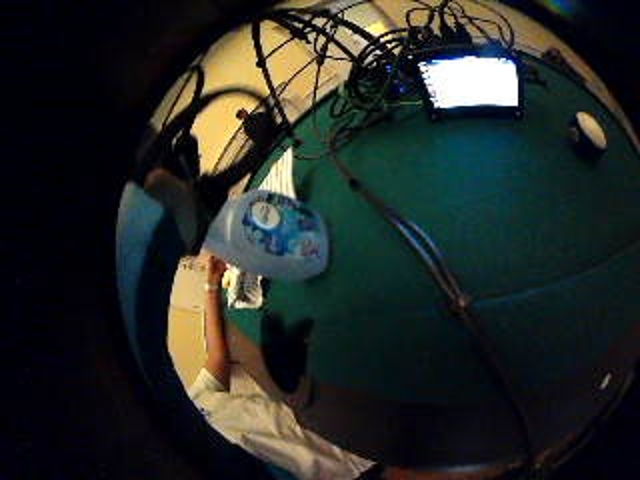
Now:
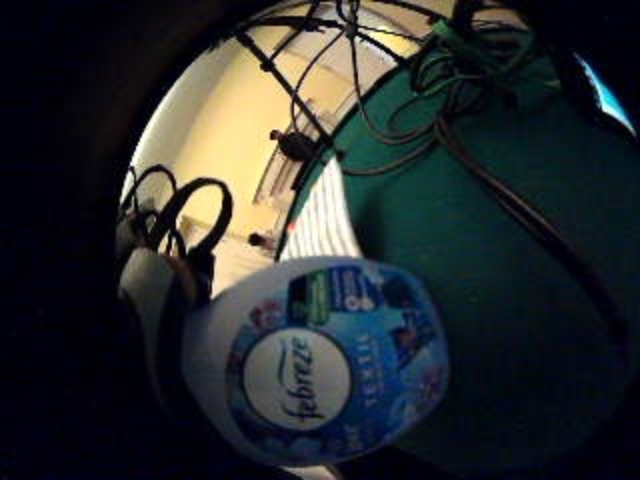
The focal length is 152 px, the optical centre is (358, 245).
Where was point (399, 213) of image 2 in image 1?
[319, 179]
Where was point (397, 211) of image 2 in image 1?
[319, 179]
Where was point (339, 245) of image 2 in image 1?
[285, 191]
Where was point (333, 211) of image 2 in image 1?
[285, 176]
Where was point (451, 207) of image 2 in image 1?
[339, 174]
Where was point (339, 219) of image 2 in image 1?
[287, 180]
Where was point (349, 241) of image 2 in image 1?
[291, 191]
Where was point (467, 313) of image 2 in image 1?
[334, 212]
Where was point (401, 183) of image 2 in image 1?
[324, 165]
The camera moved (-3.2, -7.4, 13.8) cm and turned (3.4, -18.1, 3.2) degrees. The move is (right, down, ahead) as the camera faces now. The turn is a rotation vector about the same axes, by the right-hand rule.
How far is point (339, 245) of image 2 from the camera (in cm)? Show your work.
In image 1: (285, 191)
Lens distortion: too large to triangulate
Depth ≈ 13.8 cm
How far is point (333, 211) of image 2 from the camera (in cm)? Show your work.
In image 1: (285, 176)
Lens distortion: too large to triangulate
Depth ≈ 14.6 cm
